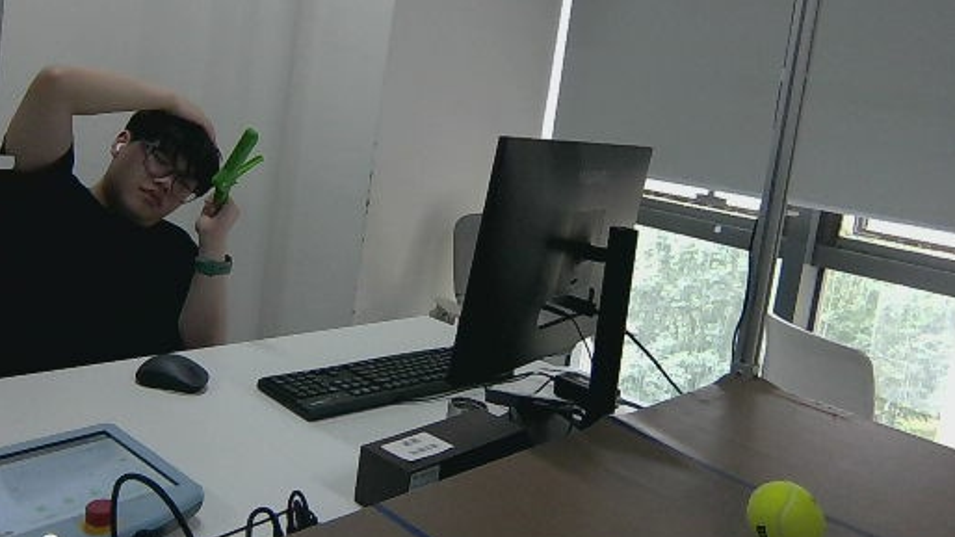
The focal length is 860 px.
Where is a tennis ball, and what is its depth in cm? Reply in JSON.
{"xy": [786, 519], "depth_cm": 79.5}
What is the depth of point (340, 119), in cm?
251.9
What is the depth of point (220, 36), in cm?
272.8
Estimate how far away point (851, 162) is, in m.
2.484
